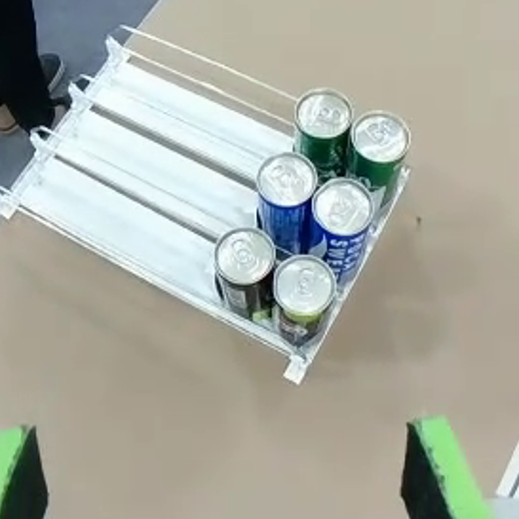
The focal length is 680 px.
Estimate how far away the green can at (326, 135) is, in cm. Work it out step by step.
Real size ≈ 4.7 cm
Endpoints: (295, 135), (348, 135)
Size in pixels = 348 - 295 = 53 px
Distance from the camera = focal length · real size / size in pixels = 680 · 4.7 / 53 = 60.3 cm
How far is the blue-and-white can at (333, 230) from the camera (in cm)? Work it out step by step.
Real size ≈ 4.5 cm
Endpoints: (313, 229), (368, 232)
Size in pixels = √((368 - 313)² + (232 - 229)²) = 55 px
Distance from the camera = focal length · real size / size in pixels = 680 · 4.5 / 55 = 55.6 cm
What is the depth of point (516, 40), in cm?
78.3
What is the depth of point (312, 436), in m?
0.62
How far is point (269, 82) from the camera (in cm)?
77.8
